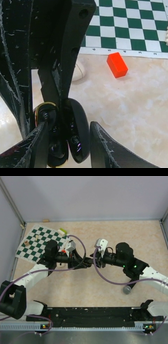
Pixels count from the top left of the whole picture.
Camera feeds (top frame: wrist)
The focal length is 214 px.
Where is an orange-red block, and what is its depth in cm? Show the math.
Position in the image: (116, 65)
Opposite edges: (111, 53), (122, 76)
Span in pixels = √((122 − 111)² + (76 − 53)²) = 25 px
Real span ≈ 5.7 cm
Depth = focal length × real span ÷ span in pixels = 214 × 5.7 ÷ 25 = 48.8 cm
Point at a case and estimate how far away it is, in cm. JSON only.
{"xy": [56, 152], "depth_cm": 16.3}
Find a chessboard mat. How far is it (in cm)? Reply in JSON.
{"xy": [133, 17], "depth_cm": 56.8}
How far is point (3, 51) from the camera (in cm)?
17.5
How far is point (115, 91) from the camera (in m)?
0.457
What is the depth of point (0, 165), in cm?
7.5
